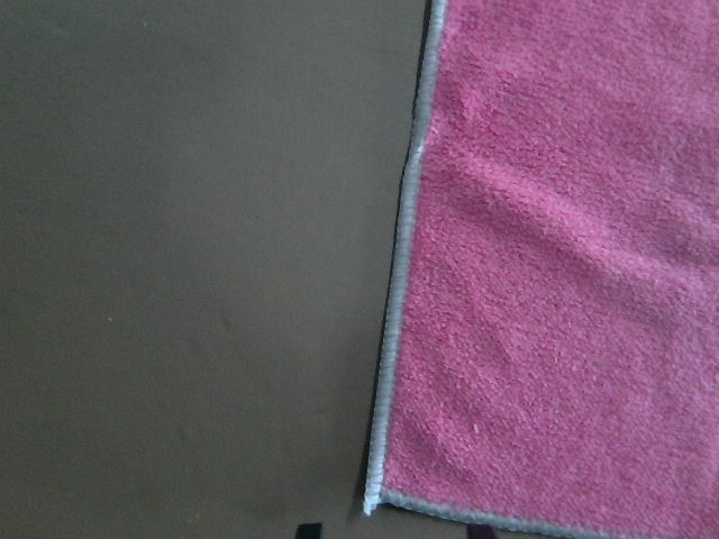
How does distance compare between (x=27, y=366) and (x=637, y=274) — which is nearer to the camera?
(x=27, y=366)

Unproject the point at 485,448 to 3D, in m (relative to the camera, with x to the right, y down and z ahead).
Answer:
(0.045, 0.063, 0.187)

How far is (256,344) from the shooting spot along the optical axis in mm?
184

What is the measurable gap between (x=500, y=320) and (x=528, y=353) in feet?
0.05

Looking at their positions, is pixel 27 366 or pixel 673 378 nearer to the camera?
pixel 27 366

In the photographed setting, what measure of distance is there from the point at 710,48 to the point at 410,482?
0.21 m

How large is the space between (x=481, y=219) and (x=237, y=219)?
0.09 metres

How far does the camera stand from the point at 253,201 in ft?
0.62

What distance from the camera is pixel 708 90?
8.34 inches

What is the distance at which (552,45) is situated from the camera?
208 millimetres

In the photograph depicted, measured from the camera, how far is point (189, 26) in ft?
0.64

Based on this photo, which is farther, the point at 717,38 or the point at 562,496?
the point at 717,38

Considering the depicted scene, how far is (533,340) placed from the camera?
19.3 cm

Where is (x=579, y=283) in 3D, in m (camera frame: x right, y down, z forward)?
(0.082, 0.004, 0.197)

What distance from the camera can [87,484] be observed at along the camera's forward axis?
0.17m

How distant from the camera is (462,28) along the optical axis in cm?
20.5

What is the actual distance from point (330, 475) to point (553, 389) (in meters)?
0.09

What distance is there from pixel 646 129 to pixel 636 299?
0.223 ft

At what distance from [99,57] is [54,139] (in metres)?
0.03

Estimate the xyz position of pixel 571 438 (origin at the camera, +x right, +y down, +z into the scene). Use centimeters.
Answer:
(7.7, 6.0, 19.0)

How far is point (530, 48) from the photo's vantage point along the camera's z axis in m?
0.21
